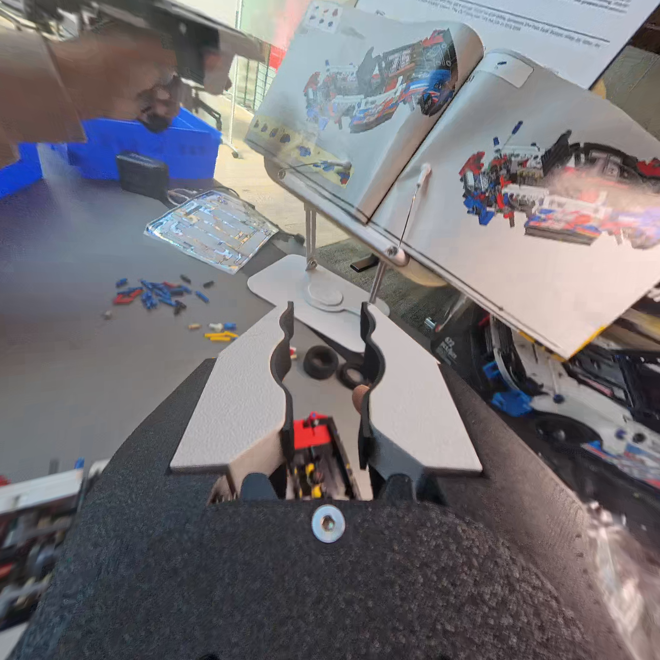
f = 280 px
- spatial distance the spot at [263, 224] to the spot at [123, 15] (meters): 0.333
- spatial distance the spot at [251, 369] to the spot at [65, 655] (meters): 0.062
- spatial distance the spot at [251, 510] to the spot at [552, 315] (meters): 0.335
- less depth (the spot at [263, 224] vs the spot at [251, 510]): spot at [251, 510]
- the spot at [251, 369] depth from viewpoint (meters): 0.090
